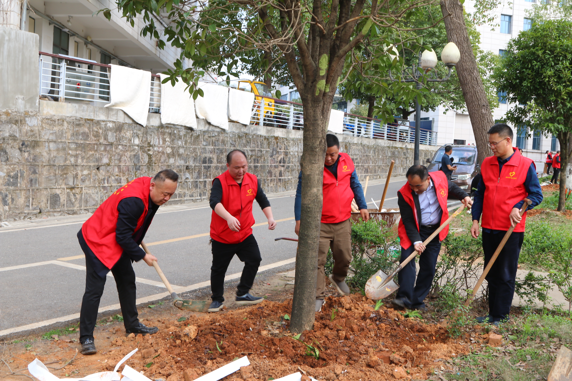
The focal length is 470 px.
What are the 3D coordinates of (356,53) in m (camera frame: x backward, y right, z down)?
(-5.28, 0.78, -1.54)

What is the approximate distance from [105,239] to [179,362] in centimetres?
116

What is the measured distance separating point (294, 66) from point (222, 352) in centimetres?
227

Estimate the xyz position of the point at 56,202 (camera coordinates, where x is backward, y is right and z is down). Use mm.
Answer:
(-10484, -5091, 270)

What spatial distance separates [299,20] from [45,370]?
3.04 metres

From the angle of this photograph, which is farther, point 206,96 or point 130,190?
point 206,96

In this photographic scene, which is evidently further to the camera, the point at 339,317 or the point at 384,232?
the point at 384,232

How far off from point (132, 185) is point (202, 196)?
10.5m

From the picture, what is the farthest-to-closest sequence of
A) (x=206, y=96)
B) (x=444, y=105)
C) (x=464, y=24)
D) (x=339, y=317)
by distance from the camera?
(x=444, y=105), (x=206, y=96), (x=464, y=24), (x=339, y=317)

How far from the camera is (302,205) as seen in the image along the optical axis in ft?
12.2

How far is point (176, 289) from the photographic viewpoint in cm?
560

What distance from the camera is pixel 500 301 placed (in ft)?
13.8

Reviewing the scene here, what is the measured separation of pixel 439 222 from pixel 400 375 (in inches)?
77.3

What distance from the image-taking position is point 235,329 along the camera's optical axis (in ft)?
12.8

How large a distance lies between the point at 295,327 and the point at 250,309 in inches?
35.3

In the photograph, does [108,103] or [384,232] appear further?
[108,103]

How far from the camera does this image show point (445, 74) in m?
30.0

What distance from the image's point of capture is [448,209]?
39.3 feet

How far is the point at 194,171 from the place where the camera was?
1401 cm

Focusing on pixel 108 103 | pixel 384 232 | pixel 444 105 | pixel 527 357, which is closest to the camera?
pixel 527 357

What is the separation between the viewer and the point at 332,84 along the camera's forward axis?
3701mm

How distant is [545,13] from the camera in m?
33.9

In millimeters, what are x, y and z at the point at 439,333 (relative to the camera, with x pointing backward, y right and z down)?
(-4008, 1303, 1214)
